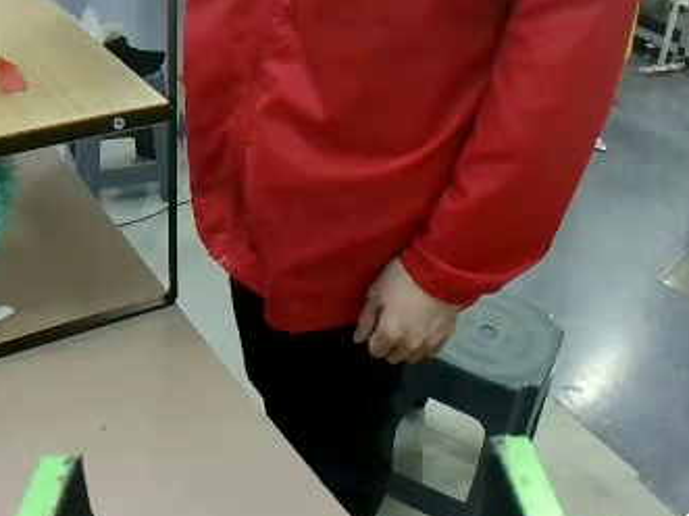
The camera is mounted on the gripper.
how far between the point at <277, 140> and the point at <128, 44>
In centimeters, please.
200.9

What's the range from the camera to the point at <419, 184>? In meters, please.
0.557

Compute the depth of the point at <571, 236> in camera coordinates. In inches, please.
100.0

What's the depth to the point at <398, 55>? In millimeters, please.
507

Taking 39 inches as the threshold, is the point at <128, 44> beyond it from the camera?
yes

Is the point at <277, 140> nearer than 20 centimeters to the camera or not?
no

